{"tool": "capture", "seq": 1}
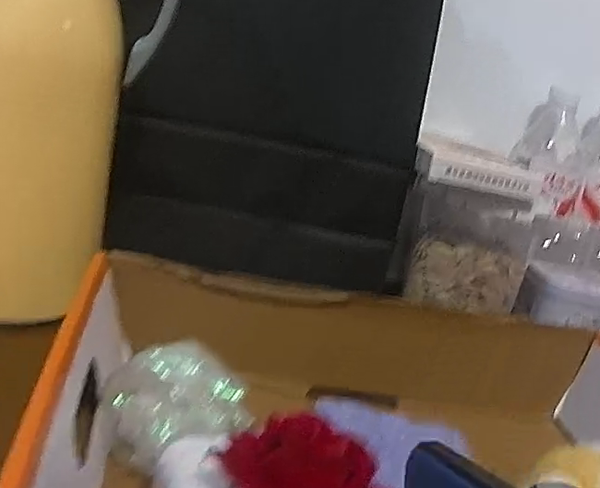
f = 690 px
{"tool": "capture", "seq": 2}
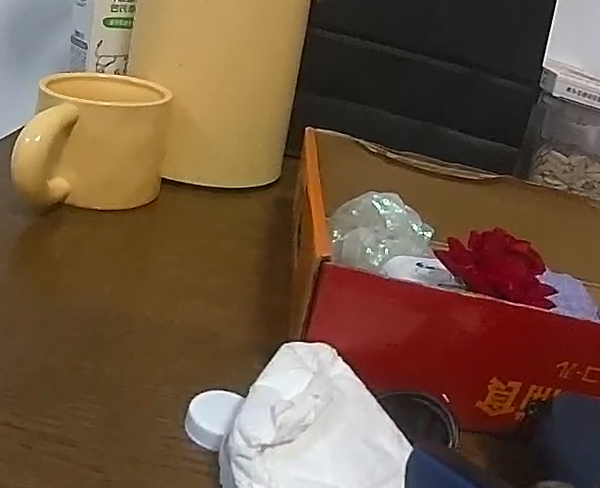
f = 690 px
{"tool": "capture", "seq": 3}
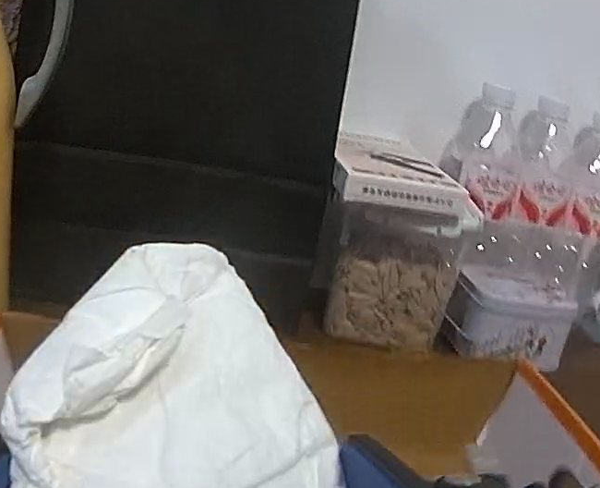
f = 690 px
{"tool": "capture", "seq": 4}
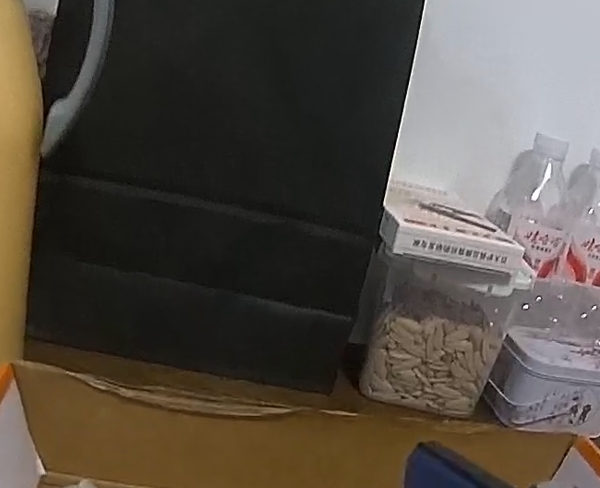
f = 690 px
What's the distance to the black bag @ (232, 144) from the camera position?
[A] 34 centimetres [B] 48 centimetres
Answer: B
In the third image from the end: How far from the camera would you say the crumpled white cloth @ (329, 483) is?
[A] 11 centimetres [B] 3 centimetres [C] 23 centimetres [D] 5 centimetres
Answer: C
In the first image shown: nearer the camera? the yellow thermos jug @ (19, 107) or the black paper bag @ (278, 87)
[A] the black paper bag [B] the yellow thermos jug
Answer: B
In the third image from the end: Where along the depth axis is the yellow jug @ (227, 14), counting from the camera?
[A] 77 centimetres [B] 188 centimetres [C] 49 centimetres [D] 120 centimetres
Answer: C
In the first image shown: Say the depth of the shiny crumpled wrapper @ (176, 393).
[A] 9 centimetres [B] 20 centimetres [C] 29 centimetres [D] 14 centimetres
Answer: C
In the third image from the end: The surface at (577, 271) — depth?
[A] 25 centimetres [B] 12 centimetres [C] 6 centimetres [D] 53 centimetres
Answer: D
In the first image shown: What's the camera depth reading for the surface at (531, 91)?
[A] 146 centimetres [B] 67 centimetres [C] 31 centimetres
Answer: B
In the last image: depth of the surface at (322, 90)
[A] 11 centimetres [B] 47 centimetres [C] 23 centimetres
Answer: B
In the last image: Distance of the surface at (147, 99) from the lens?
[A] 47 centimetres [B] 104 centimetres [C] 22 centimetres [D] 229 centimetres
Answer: A
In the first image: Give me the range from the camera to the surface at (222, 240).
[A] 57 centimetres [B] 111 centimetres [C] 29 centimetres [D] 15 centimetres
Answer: A
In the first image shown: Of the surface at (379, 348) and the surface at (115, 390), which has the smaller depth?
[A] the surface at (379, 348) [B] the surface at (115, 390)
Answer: B
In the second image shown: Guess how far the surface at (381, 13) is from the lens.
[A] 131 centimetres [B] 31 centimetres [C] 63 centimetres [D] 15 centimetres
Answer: C
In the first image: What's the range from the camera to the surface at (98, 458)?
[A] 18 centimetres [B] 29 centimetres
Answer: B
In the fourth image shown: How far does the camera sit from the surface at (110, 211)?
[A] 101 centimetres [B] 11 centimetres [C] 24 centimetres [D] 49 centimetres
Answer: D
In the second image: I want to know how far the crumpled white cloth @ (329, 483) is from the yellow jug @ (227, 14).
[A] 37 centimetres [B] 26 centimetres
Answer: A
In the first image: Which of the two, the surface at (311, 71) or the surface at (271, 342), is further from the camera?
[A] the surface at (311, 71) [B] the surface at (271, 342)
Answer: A
